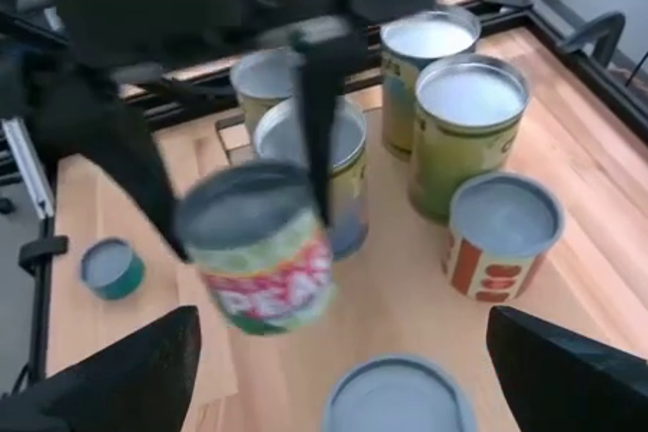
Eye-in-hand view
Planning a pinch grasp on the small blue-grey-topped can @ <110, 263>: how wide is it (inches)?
2.8 inches, roughly.
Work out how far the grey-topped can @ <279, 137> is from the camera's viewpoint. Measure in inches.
The camera is 11.3 inches from the grey-topped can @ <279, 137>.
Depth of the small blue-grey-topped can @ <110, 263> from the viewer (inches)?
The depth is 20.5 inches.
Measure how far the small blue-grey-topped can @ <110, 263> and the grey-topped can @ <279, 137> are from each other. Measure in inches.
Straight line: 12.6 inches.
